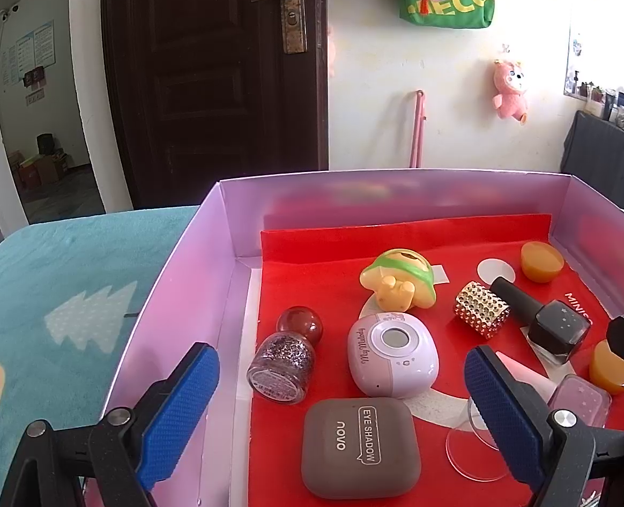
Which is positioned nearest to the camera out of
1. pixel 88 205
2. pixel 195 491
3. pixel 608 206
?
pixel 195 491

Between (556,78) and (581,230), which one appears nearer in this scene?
(581,230)

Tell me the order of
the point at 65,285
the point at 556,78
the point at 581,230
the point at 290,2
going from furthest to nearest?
the point at 556,78
the point at 290,2
the point at 65,285
the point at 581,230

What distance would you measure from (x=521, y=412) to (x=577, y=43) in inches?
61.74

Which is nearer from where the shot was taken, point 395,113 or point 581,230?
point 581,230

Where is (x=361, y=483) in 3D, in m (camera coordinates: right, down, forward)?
(0.017, 0.086, 0.101)

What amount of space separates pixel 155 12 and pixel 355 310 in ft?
3.44

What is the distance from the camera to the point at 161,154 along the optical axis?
1.01 meters

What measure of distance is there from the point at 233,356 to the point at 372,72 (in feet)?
3.54

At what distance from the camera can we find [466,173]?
0.23m

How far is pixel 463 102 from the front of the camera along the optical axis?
1022 millimetres

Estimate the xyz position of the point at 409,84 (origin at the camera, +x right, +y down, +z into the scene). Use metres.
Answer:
(0.328, -0.589, 1.004)

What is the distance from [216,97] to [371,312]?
2.792 feet

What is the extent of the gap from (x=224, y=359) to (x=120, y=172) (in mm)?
1277

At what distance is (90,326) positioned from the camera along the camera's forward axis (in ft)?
0.66

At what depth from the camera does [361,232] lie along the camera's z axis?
0.23 metres

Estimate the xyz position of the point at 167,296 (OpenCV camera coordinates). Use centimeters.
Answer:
(-6.5, 1.9, 13.8)

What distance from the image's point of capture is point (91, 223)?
34.2 cm

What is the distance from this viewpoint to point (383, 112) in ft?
3.51

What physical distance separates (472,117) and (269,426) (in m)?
1.25

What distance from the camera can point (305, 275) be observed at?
234 millimetres

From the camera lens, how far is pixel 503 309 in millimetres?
168

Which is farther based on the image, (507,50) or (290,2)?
(507,50)
